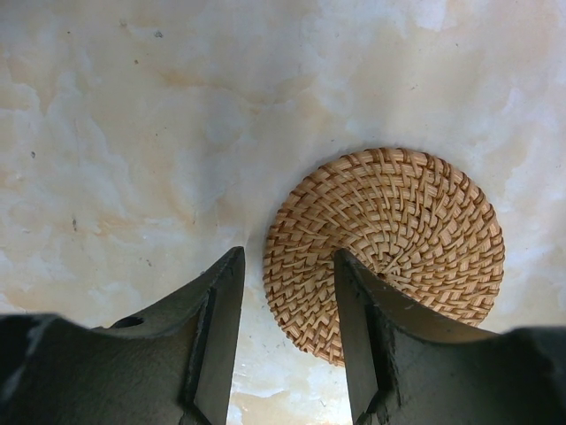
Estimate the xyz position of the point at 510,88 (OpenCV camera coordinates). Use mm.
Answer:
(89, -50, 137)

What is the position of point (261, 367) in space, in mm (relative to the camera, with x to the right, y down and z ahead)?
(-13, 78, 173)

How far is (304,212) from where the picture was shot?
0.149 metres

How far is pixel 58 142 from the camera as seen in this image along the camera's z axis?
0.489ft

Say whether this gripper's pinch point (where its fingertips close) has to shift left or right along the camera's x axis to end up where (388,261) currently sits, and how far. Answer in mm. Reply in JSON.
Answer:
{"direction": "right", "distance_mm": 43}

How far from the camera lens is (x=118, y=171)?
0.496 feet

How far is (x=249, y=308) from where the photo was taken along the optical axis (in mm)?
165

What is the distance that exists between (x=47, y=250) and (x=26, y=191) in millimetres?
28

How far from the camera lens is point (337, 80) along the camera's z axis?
13.9 centimetres

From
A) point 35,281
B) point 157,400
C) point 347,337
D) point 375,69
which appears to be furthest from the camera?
point 35,281

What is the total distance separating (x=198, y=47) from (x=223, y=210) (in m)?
0.068

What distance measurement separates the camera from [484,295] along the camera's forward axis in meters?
0.154

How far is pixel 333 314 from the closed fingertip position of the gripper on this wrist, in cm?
3.6

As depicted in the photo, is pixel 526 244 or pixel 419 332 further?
pixel 526 244

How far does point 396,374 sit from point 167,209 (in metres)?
0.122

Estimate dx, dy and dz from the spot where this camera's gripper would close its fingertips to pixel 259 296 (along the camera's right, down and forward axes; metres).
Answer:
(-0.014, 0.020, 0.014)

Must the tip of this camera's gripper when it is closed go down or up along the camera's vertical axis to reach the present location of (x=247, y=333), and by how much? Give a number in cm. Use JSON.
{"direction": "down", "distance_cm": 4.0}

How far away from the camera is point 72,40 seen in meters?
0.139

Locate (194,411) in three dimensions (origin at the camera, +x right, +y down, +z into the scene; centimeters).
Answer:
(-2.1, 4.5, 7.8)

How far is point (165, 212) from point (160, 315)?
83 mm

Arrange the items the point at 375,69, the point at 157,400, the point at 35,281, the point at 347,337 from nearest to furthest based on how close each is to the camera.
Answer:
1. the point at 157,400
2. the point at 347,337
3. the point at 375,69
4. the point at 35,281

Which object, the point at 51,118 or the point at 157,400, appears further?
the point at 51,118

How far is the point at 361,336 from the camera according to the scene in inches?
3.65

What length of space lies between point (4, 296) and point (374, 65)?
0.203 meters

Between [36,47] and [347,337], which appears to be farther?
[36,47]

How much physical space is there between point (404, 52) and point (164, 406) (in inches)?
5.53

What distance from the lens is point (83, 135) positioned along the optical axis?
14.8 centimetres
